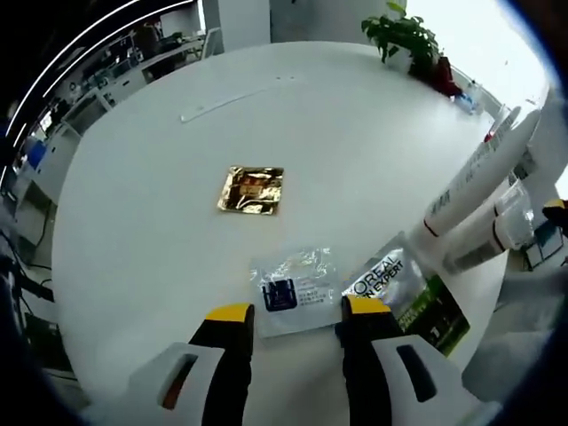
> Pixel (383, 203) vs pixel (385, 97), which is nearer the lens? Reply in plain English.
Looks like pixel (383, 203).
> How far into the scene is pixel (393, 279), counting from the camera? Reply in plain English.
Depth: 148mm.
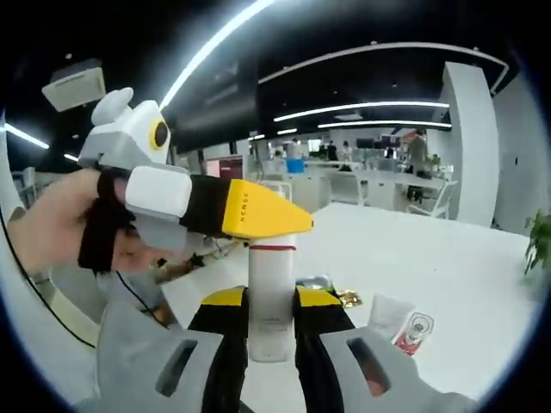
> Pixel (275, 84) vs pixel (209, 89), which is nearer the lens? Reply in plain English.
Looks like pixel (209, 89).
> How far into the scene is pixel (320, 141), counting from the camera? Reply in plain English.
Depth: 4977mm.
